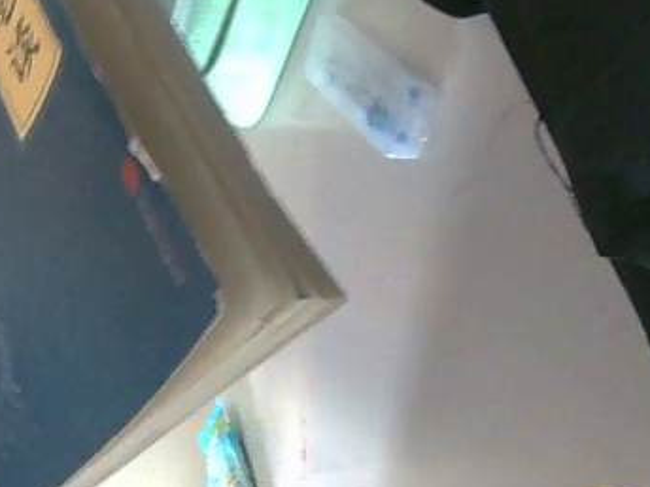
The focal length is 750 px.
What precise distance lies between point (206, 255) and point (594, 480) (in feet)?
0.70

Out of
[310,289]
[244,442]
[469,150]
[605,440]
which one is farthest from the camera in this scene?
[244,442]

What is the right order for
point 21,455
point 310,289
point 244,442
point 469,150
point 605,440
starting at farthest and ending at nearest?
1. point 244,442
2. point 469,150
3. point 605,440
4. point 21,455
5. point 310,289

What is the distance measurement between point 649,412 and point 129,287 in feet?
0.64

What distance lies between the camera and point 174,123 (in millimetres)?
151

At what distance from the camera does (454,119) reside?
0.36m

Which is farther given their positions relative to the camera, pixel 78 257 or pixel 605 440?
pixel 605 440

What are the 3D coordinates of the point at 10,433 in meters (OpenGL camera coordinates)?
(-0.078, -0.047, -0.179)

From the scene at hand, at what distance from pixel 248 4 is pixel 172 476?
0.47 metres

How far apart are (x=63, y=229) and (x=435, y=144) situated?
0.806ft

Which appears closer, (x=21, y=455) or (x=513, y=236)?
(x=21, y=455)

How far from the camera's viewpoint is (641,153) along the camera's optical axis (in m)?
0.20

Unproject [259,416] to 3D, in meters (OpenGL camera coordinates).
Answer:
(-0.054, -0.141, -0.603)

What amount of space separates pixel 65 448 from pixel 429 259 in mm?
249

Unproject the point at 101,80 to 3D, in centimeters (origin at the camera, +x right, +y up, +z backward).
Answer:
(-4.7, 3.4, -15.4)

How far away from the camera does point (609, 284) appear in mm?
278

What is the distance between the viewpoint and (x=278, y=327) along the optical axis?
0.487 feet

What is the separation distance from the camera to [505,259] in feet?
1.08

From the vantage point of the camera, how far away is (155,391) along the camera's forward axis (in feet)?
0.47

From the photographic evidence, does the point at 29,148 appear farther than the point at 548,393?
No

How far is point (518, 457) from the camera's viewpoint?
32.2 cm

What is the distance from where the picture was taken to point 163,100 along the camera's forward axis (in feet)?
0.51

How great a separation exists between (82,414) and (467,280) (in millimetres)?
229
